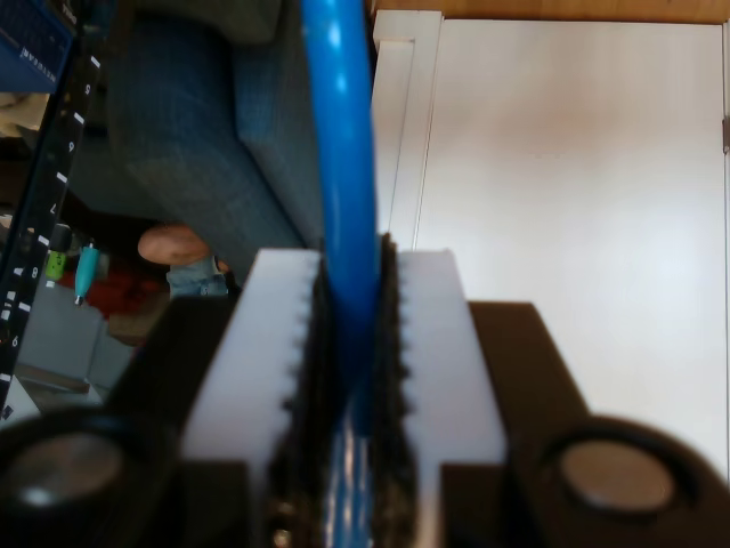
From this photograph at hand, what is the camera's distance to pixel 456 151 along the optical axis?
1.884m

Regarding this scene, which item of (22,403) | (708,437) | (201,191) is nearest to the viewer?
(201,191)

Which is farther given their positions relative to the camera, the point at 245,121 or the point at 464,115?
the point at 464,115

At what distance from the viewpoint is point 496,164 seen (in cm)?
184.9

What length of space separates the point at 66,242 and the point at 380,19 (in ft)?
5.656

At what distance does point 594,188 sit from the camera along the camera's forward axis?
1.775 metres

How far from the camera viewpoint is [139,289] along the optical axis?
3293 millimetres

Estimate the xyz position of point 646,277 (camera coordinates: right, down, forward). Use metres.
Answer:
(0.658, 0.015, 1.685)

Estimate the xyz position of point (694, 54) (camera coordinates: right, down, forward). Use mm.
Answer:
(836, -566, 1824)

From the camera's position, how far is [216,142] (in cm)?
109.3

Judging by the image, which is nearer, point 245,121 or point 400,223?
point 245,121

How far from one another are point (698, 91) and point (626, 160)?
0.848ft

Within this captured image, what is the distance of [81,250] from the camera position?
119.76 inches

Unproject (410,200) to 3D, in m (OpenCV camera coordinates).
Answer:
(0.099, -0.192, 1.869)

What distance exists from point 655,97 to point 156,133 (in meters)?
1.332

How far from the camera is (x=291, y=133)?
1.276 metres

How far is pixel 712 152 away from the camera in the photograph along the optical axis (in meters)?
1.740

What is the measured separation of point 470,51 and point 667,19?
0.523m

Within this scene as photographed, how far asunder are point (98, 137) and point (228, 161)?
2.294 ft

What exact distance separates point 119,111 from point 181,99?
0.316ft

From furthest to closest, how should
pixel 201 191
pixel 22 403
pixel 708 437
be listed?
pixel 22 403
pixel 708 437
pixel 201 191

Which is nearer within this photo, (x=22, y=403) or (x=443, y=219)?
(x=443, y=219)

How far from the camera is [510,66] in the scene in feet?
6.317
